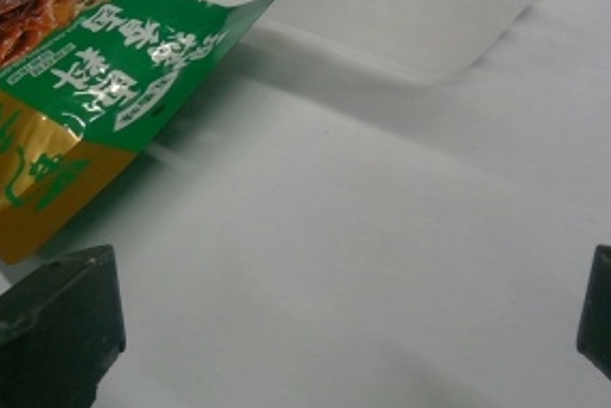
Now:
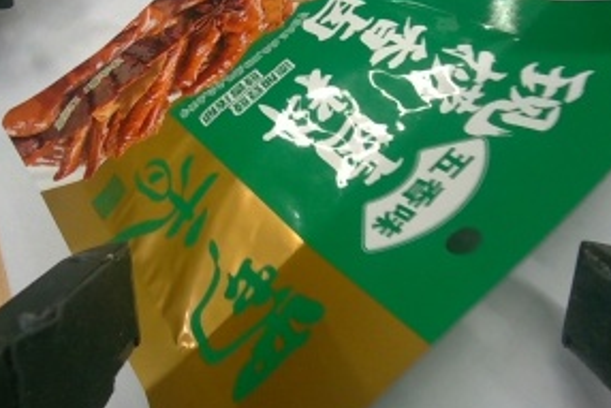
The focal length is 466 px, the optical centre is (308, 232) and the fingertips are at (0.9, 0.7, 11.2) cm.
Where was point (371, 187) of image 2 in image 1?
[122, 104]
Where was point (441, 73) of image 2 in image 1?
[165, 47]
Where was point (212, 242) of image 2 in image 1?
[19, 147]
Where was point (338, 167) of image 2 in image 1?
[103, 98]
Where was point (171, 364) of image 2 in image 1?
out of view
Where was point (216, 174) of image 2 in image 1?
[21, 110]
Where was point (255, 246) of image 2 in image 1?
[49, 145]
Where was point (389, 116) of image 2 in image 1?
[135, 70]
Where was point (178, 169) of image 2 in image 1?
out of view
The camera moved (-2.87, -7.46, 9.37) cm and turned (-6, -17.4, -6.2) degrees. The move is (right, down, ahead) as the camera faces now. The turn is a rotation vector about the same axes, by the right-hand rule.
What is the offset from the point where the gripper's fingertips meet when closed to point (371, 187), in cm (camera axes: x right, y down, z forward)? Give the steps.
Match in image 1: (122, 104)
Lens distortion: small
With the camera's turn undone = (122, 104) rotated by (6, 17.4, 6.2) degrees = (285, 49)
Parallax in y = 49 - 187 = -138 px
Pixels from centre = 49 - 232 = -183 px
Depth = (focal length * move down - pixels from centre * move ahead) / parallax = (466 * (-7.46) - (-183) * 9.37) / (-138) = (-3476.36 - (-1714.71)) / (-138) = -1761.65 / (-138) = 12.8 cm
Right of the camera = (x - centre x) * depth / focal length = (371 - 308) * 12.8 / 466 = 1.7 cm
Down from the camera = (y - centre y) * depth / focal length = (187 - 232) * 12.8 / 466 = -1.2 cm
From the fingertips = (right, down, depth) - fingertips = (1.7, -1.2, 12.8) - (0.9, 0.7, 11.2) = (0.8, -1.9, 1.6) cm
If I closed now, would that point be between the fingertips? no
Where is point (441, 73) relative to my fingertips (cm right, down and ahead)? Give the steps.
Match in image 1: (165, 47)
Lens distortion: small
With the camera's turn undone = (165, 47) rotated by (6, 17.4, 6.2) degrees = (331, -11)
Parallax in x = 331 - 441 = -110 px
Pixels from centre = 331 - 308 = 23 px
Depth = (focal length * move right - pixels from centre * move ahead) / parallax = (466 * (-2.87) - 23 * 9.37) / (-110) = (-1337.42 - 215.51) / (-110) = -1552.93 / (-110) = 14.1 cm
Right of the camera = (x - centre x) * depth / focal length = (441 - 308) * 14.1 / 466 = 4.0 cm
Down from the camera = (y - centre y) * depth / focal length = (73 - 232) * 14.1 / 466 = -4.8 cm
From the fingertips = (right, down, depth) - fingertips = (4.0, -4.8, 14.1) - (0.9, 0.7, 11.2) = (3.1, -5.5, 2.9) cm
If I closed now, would that point be between the fingertips? no
